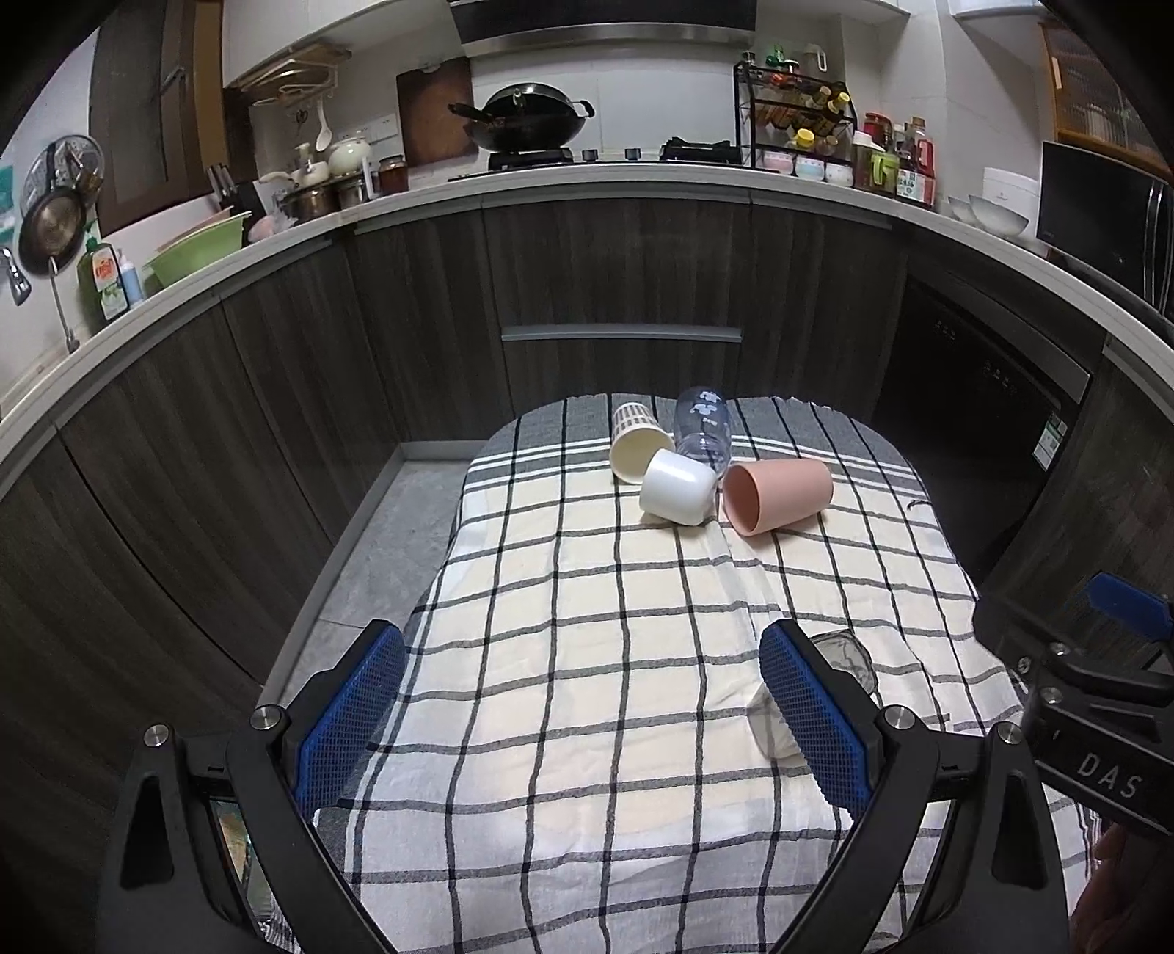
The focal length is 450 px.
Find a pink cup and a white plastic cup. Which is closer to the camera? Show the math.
Pink cup: at (768, 494), depth ~ 40.6 cm
White plastic cup: at (637, 435), depth ~ 48.8 cm
Depths: 40.6 < 48.8
Answer: pink cup
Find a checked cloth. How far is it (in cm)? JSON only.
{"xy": [564, 780], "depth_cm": 27.9}
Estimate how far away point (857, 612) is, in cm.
36.3
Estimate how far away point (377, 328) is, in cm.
108.2
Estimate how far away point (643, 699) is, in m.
0.33
